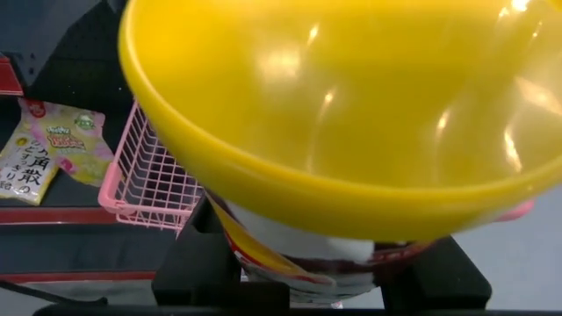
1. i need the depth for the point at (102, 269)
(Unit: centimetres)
94.2 centimetres
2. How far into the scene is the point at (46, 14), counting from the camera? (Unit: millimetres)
355 millimetres
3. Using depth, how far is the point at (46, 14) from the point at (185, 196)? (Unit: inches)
15.4 inches
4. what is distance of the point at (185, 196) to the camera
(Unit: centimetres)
63.7 centimetres
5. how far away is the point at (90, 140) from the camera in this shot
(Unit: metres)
0.566 metres
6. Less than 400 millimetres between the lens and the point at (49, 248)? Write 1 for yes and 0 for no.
0
